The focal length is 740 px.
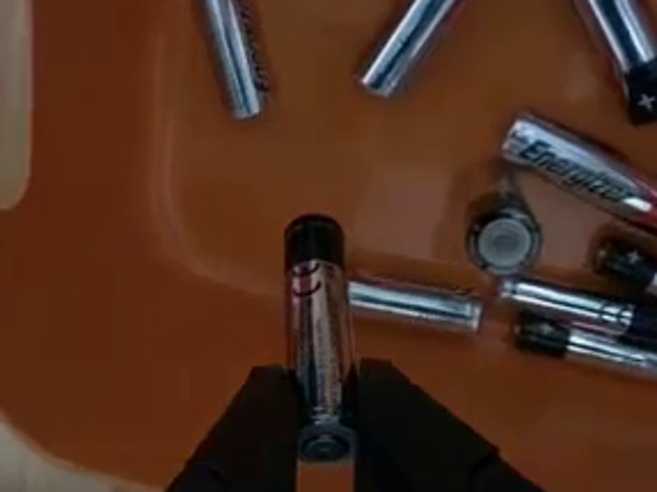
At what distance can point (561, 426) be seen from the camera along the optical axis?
0.196 meters

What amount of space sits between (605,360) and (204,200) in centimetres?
11.2

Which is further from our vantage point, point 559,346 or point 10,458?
point 10,458

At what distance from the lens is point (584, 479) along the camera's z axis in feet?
0.602

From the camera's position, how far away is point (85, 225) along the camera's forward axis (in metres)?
0.180

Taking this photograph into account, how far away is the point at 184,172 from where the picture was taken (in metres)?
0.204

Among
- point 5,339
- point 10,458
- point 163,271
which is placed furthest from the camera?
point 10,458

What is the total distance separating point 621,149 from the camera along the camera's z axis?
185 mm

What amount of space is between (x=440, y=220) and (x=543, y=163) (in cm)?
3.1

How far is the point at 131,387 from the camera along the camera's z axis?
16.9 centimetres

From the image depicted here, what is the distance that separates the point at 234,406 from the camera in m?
0.089

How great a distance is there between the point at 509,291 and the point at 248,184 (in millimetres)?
74

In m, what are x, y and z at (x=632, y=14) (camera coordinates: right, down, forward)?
(0.063, -0.048, 0.165)

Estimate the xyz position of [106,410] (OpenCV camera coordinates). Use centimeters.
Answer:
(-5.0, 3.7, 16.1)

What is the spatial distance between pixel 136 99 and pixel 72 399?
81mm

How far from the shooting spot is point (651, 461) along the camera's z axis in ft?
0.610

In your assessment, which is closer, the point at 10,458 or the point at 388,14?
the point at 388,14

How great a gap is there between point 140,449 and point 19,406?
0.091 ft

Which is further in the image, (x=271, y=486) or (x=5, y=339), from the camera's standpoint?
(x=5, y=339)

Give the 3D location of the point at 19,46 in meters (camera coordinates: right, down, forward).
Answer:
(-0.063, -0.041, 0.146)

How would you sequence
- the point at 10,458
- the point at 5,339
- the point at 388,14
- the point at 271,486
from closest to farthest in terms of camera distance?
1. the point at 271,486
2. the point at 5,339
3. the point at 388,14
4. the point at 10,458

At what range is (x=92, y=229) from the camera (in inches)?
7.16

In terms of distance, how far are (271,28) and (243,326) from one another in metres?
0.079
